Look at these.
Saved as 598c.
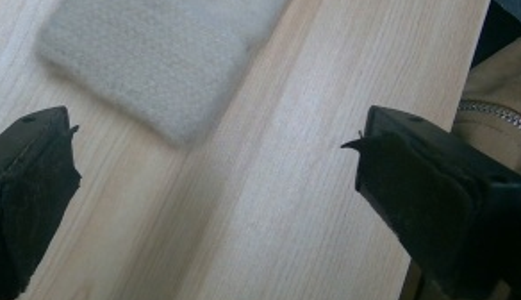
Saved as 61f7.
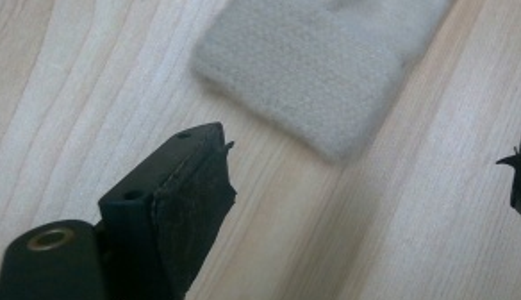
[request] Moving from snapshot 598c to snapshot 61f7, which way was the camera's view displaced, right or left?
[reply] left
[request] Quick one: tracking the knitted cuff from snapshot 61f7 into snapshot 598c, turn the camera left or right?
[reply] left
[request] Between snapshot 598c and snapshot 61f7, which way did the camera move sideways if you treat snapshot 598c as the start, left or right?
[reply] left
